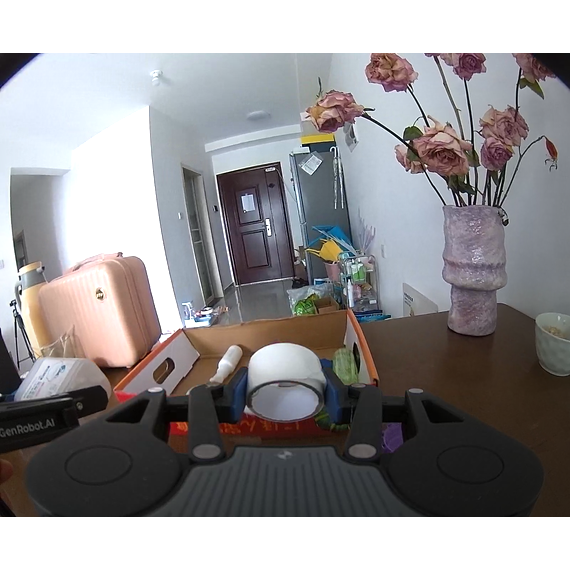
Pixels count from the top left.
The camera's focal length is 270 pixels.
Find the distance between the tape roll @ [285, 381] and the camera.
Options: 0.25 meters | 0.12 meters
0.12 meters

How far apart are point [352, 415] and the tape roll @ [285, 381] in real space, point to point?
0.04 meters.

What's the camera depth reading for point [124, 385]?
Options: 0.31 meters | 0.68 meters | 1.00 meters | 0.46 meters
0.31 meters

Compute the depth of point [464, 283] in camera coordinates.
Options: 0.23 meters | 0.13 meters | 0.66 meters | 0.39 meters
0.39 meters

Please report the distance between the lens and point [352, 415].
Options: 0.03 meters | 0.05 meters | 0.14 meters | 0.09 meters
0.09 meters

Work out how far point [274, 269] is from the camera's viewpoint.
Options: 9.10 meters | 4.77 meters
4.77 meters

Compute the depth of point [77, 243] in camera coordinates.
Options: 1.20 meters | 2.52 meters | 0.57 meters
2.52 meters

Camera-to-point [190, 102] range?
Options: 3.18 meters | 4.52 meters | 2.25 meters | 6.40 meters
2.25 meters

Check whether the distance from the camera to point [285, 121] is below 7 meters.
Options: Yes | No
Yes

